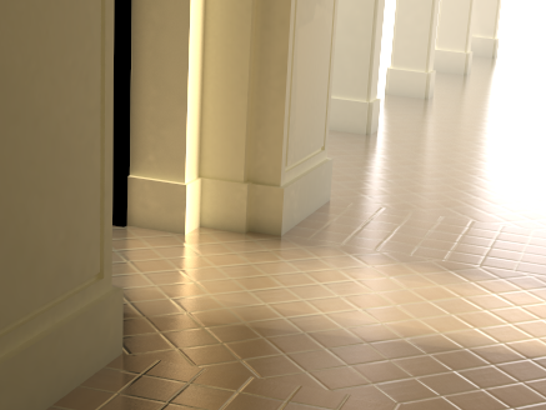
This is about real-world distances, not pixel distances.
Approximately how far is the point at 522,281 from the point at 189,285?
2683mm

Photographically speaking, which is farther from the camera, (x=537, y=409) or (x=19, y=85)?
(x=537, y=409)

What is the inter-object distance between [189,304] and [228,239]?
1689 mm

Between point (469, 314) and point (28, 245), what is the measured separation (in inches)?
136

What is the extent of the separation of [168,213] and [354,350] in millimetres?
2900

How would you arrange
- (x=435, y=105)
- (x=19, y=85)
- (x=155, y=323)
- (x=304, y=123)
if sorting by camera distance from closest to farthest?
(x=19, y=85) < (x=155, y=323) < (x=304, y=123) < (x=435, y=105)

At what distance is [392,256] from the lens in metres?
9.15

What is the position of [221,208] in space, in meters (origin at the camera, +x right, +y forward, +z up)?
(-0.43, 9.60, -0.03)

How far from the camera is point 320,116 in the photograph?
10403mm

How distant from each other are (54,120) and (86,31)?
1.77ft

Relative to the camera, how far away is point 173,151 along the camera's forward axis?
9.35 m

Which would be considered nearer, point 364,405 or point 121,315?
point 364,405

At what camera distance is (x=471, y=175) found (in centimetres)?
1252

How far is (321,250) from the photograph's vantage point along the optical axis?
30.2 ft

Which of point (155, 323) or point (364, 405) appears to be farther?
point (155, 323)

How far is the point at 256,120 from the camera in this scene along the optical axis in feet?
31.1

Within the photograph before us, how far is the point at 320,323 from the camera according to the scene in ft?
24.6

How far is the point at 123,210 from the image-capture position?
31.1 feet

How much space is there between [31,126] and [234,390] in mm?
1879

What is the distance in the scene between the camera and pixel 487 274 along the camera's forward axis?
883cm

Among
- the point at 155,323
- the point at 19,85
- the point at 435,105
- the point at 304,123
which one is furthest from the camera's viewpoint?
the point at 435,105

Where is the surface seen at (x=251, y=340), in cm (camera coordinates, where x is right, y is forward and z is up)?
(-14, 712, -88)

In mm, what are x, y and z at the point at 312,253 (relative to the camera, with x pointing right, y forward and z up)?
(333, 9126, -401)
